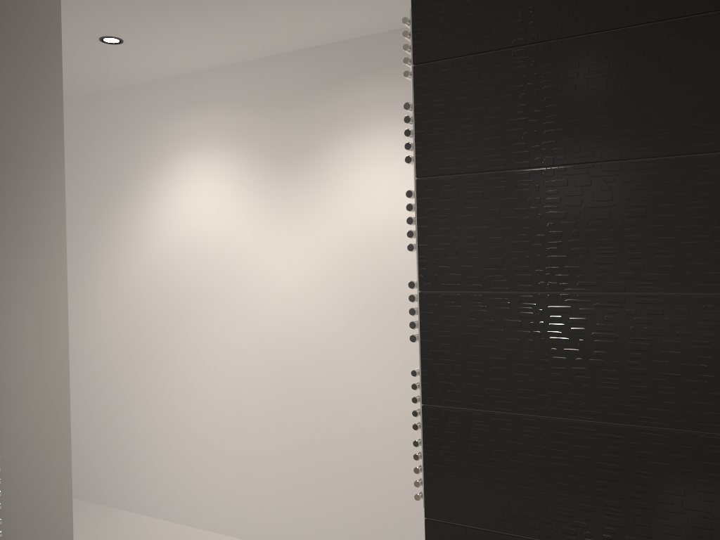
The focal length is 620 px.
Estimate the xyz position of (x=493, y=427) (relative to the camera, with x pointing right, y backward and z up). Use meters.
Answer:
(0.31, -1.45, -0.42)

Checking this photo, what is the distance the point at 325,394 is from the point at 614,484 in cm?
189

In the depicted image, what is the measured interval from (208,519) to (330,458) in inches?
35.8

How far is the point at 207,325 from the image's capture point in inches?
135

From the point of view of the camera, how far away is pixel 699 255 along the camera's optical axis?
4.11ft

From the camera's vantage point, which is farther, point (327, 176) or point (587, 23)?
point (327, 176)

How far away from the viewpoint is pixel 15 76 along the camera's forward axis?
73.1 inches

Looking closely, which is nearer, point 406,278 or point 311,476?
point 406,278

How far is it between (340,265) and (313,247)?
175 mm

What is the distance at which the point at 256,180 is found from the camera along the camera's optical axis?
325 cm

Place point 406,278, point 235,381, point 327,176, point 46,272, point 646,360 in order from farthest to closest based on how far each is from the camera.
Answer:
point 235,381 → point 327,176 → point 406,278 → point 46,272 → point 646,360

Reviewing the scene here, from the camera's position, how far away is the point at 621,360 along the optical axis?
1322mm

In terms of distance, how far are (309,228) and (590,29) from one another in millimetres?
1943

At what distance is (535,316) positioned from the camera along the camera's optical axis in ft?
4.61

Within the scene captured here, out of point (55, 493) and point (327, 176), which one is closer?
point (55, 493)

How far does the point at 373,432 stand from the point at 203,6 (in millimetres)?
2026

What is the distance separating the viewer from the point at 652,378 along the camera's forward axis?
4.24 feet

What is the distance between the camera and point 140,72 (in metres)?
3.44

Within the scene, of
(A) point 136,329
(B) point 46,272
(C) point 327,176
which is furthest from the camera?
(A) point 136,329

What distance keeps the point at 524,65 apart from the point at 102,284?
10.4 feet

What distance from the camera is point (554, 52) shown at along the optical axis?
1383 mm

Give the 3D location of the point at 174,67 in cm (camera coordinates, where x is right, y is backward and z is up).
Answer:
(-100, -336, 98)

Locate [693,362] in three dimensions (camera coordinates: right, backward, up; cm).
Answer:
(67, -126, -23)
